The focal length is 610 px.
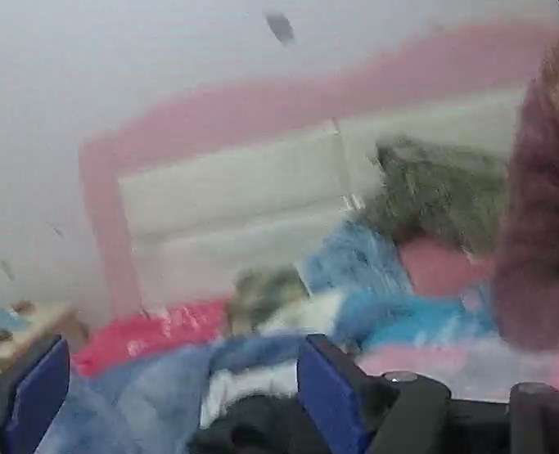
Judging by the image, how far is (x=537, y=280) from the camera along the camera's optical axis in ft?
2.242

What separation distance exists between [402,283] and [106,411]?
0.662 metres

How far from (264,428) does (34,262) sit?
128.3 centimetres

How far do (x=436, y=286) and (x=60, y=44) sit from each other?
3.837ft

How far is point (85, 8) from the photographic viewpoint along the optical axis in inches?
60.13

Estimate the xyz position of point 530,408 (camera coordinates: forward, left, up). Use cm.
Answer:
(8.7, -4.0, -2.8)

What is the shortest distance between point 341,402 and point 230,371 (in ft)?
2.369

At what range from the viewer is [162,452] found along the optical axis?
0.711m

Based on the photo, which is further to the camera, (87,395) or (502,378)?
(87,395)

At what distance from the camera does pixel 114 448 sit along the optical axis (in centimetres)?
72.8

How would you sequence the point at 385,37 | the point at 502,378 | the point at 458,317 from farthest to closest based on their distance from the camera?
the point at 385,37
the point at 458,317
the point at 502,378

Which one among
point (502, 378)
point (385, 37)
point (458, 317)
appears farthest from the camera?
point (385, 37)

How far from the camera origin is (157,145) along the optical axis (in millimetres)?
1593

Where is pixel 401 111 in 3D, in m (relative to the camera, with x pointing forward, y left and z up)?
(1.430, -0.297, 0.274)

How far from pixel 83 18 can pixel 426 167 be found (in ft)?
3.223

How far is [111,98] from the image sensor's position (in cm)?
158.4

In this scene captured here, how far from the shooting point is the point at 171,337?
148.0cm

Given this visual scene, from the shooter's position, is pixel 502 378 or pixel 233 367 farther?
pixel 233 367

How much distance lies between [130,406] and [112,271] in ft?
3.195

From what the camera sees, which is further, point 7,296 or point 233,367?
point 7,296

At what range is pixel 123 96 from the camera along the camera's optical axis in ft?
5.171

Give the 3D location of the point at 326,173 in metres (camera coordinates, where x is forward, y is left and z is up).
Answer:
(1.496, -0.118, 0.130)

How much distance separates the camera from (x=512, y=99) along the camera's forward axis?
1.362 m
